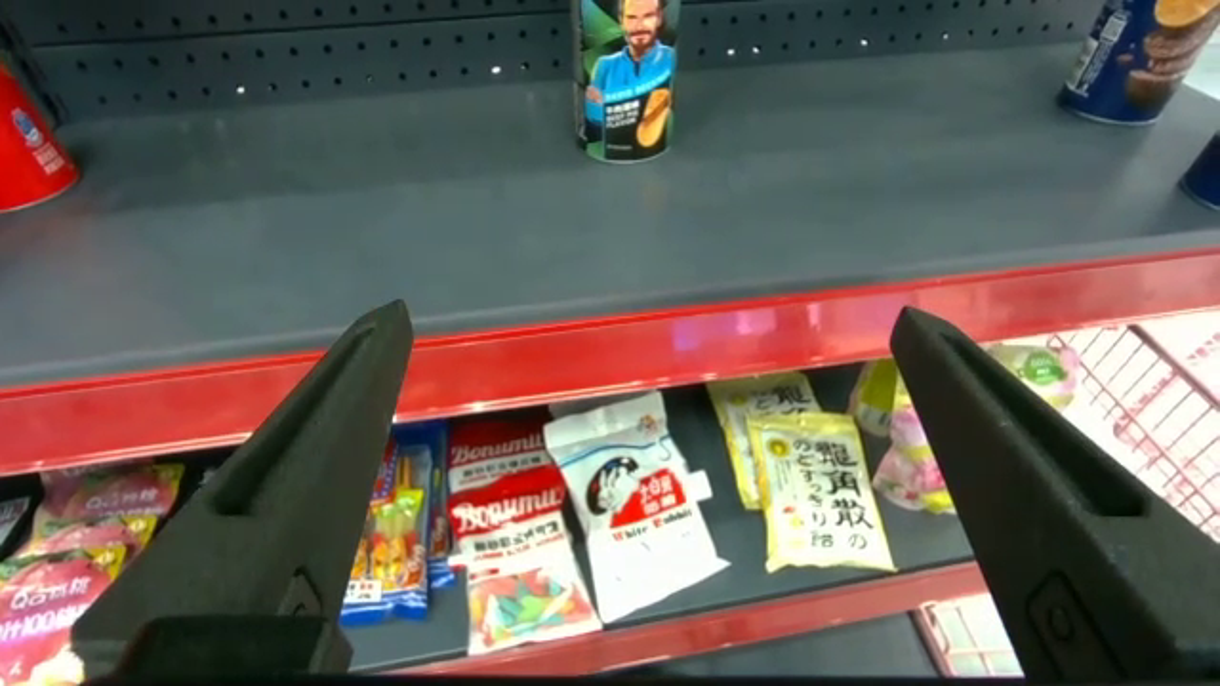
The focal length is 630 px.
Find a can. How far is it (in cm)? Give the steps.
Pixel: (624, 29)
Edges: (576, 80), (673, 80)
Span in pixels = 673 − 576 = 97 px
True span ≈ 6.1 cm
Distance = focal length × true span ÷ span in pixels = 630 × 6.1 ÷ 97 = 39.6 cm
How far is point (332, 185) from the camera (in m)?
0.411
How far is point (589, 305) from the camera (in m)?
0.311
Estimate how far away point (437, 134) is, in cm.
46.4
